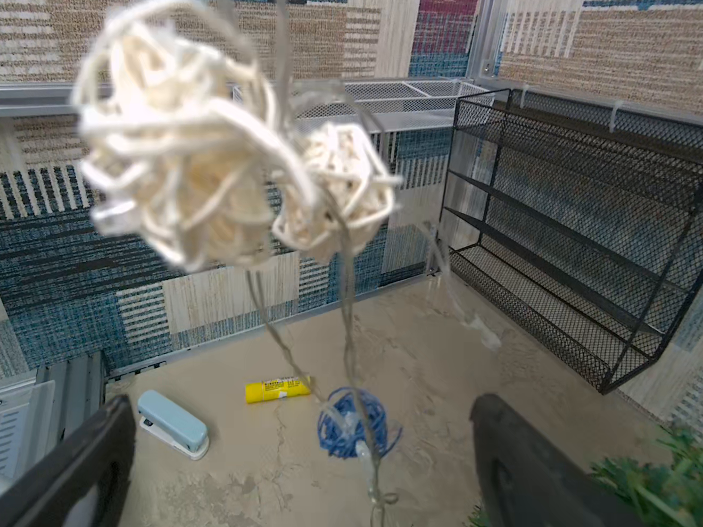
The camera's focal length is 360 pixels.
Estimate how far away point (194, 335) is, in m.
0.683
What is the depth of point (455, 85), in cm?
66.9
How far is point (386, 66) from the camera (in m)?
0.630
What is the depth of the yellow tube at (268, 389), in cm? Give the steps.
True size: about 8.8 cm
Opposite edges: (245, 394), (304, 384)
Size in the image = sqrt((304 - 245)^2 + (394 - 384)^2) = 60 px
Depth = focal length * true size / size in the image = 360 * 8.8 / 60 = 52.8 cm
